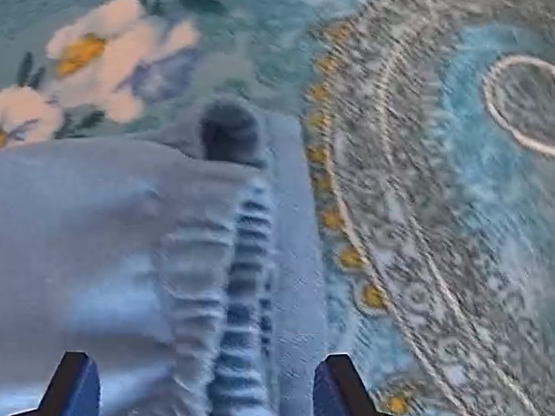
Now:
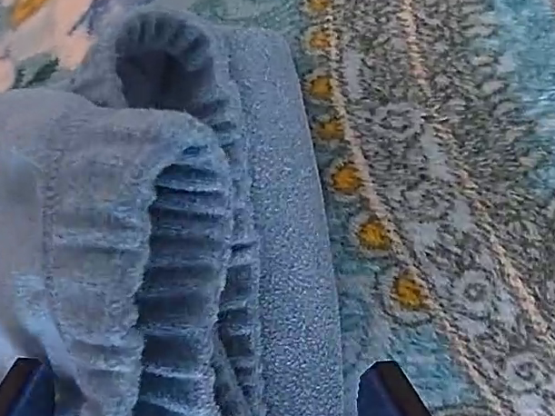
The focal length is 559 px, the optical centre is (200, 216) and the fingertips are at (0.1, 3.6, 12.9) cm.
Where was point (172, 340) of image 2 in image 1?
[240, 307]
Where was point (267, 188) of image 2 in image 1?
[285, 221]
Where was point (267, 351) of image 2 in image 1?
[280, 329]
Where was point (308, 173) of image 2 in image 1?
[309, 213]
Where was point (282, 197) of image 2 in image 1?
[293, 228]
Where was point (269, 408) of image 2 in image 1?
[280, 367]
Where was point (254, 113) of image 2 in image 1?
[279, 172]
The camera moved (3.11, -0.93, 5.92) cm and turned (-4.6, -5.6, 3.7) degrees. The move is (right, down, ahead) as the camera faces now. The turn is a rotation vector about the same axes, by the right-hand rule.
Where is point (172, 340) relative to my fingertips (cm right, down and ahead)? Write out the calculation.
Match in image 1: (240, 307)
Lens distortion: small
Corrected for the turn = (240, 307) rotated by (4.6, 5.6, -3.7) degrees = (299, 258)
Disparity in x = 299 - 172 = 127 px
Pixels from centre = 299 - 200 = 99 px
Depth = (focal length * move right - pixels from centre * move ahead) / disparity = (559 * 3.11 - 99 * 5.92) / 127 = (1738.49 - 586.08) / 127 = 1152.41 / 127 = 9.1 cm
Right of the camera = (x - centre x) * depth / focal length = (172 - 200) * 9.1 / 559 = -0.5 cm
Down from the camera = (y - centre y) * depth / focal length = (340 - 216) * 9.1 / 559 = 2.0 cm
From the fingertips = (right, down, depth) - fingertips = (-0.5, 2.0, 9.1) - (0.1, 3.6, 12.9) = (-0.6, -1.6, -3.8) cm
Is that point where the fingertips would close? no
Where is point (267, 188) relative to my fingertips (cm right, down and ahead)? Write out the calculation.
Match in image 1: (285, 221)
Lens distortion: small
Corrected for the turn = (285, 221) rotated by (4.6, 5.6, -3.7) degrees = (341, 168)
Disparity in x = 341 - 267 = 74 px
Pixels from centre = 341 - 200 = 141 px
Depth = (focal length * move right - pixels from centre * move ahead) / disparity = (559 * 3.11 - 141 * 5.92) / 74 = (1738.49 - 834.72) / 74 = 903.77 / 74 = 12.2 cm
Right of the camera = (x - centre x) * depth / focal length = (267 - 200) * 12.2 / 559 = 1.5 cm
Down from the camera = (y - centre y) * depth / focal length = (188 - 216) * 12.2 / 559 = -0.6 cm
From the fingertips = (right, down, depth) - fingertips = (1.5, -0.6, 12.2) - (0.1, 3.6, 12.9) = (1.4, -4.2, -0.7) cm
Is that point where the fingertips would close? no
